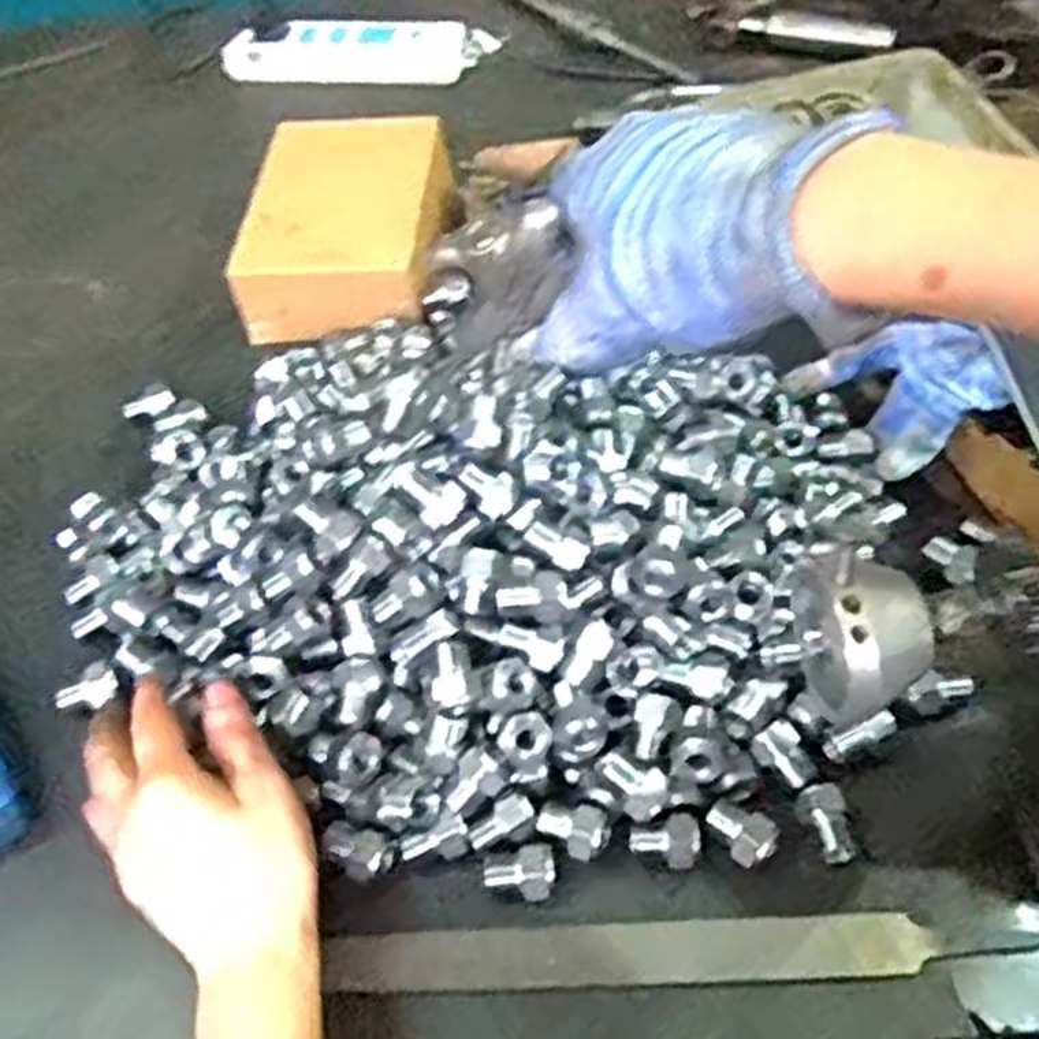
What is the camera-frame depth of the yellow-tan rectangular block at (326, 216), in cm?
70.3
